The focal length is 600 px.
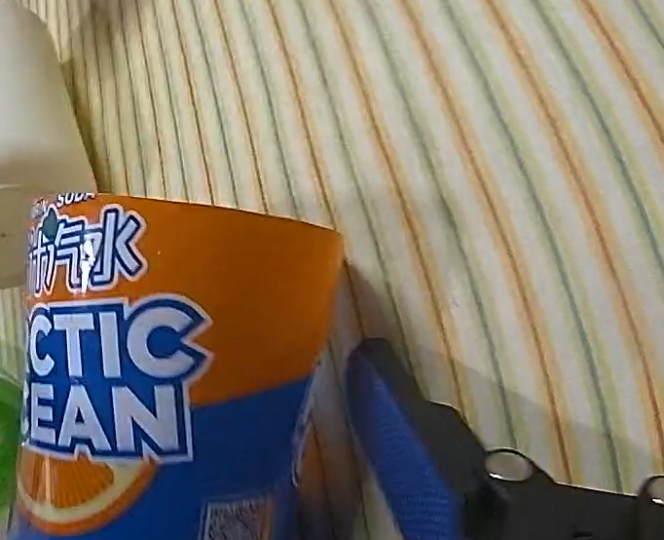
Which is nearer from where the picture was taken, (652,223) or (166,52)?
(652,223)

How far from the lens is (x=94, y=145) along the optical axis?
202mm

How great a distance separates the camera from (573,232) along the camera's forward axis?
4.06 inches

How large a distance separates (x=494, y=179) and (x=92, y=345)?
0.258 ft

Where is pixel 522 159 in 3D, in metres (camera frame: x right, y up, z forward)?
(0.037, 0.020, 0.110)

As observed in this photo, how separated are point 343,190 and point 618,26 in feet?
0.230

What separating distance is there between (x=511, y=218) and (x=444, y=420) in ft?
0.131

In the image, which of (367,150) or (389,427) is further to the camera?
(367,150)

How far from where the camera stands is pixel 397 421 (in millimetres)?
97

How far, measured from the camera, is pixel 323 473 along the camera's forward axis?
0.428ft

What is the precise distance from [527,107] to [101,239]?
0.268ft

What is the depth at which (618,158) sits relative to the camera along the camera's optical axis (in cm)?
9.8

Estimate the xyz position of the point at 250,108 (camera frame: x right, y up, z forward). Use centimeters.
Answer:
(-2.1, 4.3, 15.5)

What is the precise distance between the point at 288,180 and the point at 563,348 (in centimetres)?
7.7

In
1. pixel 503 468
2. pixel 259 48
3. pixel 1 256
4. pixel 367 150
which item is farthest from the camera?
pixel 1 256

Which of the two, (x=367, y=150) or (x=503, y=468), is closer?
(x=503, y=468)

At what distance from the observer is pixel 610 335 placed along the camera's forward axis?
3.84 inches

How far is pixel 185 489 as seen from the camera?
88mm

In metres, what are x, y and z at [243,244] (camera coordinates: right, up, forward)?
(-0.014, 0.004, 0.093)

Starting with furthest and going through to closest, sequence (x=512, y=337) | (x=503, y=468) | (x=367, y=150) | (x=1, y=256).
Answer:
(x=1, y=256)
(x=367, y=150)
(x=512, y=337)
(x=503, y=468)

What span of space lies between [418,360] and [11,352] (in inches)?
7.35

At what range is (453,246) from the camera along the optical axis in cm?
11.8

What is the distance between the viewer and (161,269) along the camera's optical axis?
88 millimetres
